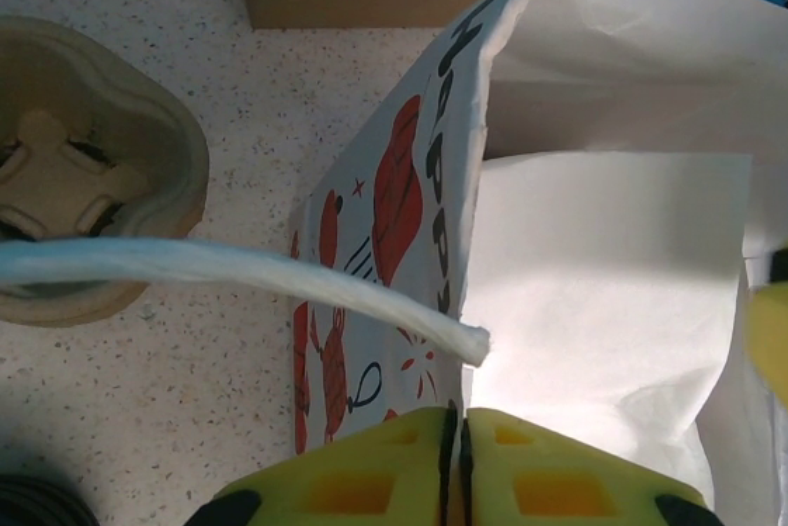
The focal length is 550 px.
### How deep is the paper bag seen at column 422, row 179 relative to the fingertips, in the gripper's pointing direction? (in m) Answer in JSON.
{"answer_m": 0.031}

